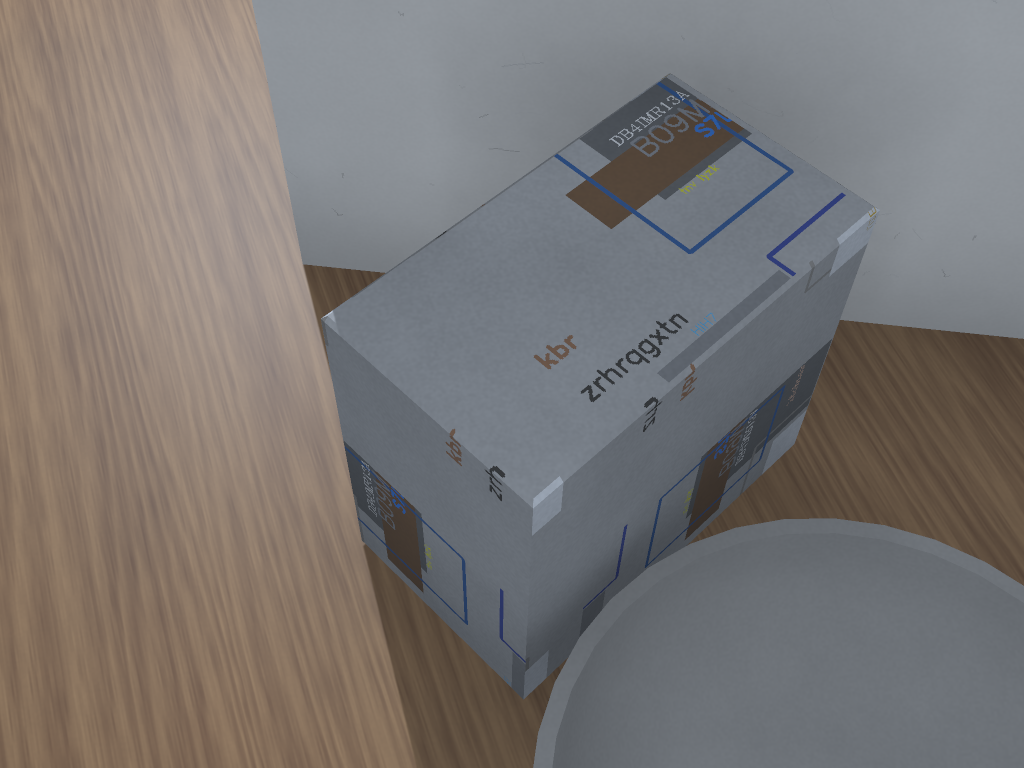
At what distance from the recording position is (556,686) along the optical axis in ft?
0.68

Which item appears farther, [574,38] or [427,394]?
[574,38]

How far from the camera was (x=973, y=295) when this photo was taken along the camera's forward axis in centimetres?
27.5

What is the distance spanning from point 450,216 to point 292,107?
0.138ft

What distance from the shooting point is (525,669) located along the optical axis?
0.728 ft

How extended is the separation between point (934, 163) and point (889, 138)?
1.1 centimetres

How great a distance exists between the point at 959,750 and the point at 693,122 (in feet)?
0.40

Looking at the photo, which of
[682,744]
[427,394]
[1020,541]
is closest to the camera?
[427,394]

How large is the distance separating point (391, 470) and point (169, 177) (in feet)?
0.44

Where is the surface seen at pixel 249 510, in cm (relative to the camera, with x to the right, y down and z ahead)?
(-5.4, 2.6, 25.7)

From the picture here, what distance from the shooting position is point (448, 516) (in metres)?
0.20

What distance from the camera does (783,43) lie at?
0.742ft

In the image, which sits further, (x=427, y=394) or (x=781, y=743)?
(x=781, y=743)

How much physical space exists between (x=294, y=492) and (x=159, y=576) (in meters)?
0.03

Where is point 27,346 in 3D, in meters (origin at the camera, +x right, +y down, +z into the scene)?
(-0.108, -0.008, 0.280)

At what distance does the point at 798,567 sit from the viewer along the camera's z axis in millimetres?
228

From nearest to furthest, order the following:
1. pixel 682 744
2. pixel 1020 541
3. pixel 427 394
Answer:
pixel 427 394
pixel 682 744
pixel 1020 541

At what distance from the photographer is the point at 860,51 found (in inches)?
8.87

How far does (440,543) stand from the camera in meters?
0.21

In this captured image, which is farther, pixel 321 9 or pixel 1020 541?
pixel 1020 541

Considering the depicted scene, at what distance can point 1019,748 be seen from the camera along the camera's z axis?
22.0 centimetres

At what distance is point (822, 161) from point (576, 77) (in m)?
0.05

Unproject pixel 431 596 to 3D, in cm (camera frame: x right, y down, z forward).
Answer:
(-1.5, 4.0, 23.9)
